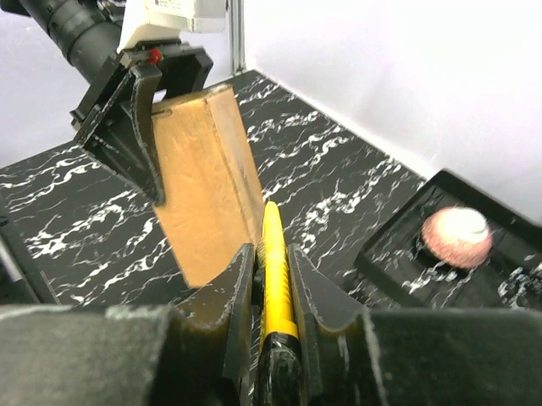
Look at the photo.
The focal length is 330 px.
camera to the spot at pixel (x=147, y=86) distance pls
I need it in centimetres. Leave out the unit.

23.1

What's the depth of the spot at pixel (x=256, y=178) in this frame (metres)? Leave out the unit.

0.305

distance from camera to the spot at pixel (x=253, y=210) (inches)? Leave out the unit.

11.6

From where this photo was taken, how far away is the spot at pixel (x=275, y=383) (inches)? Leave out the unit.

3.3

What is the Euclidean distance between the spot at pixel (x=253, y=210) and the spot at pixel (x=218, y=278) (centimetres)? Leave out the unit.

19.5

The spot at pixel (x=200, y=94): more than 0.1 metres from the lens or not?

yes

